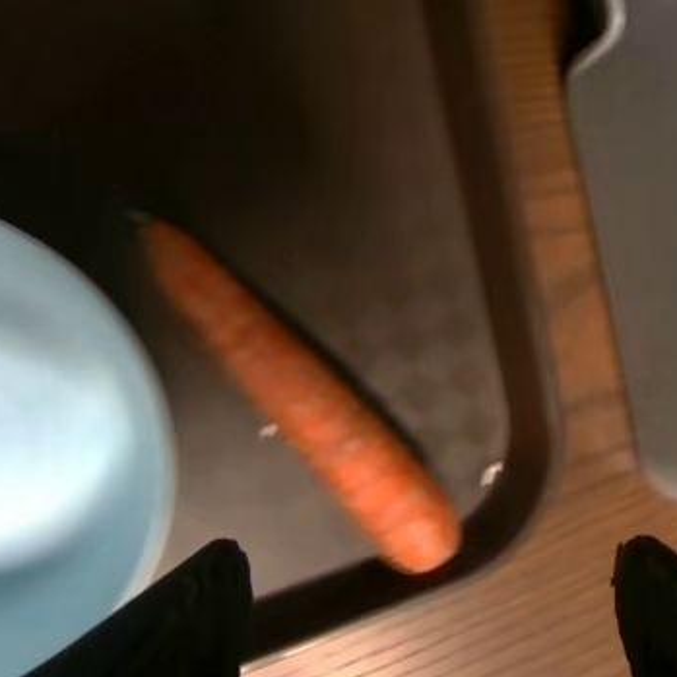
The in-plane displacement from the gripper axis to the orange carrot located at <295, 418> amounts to 3.6 centimeters left and 2.2 centimeters down.
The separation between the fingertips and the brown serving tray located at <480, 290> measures 13.4 centimeters.
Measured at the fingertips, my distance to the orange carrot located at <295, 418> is 8.9 centimeters.
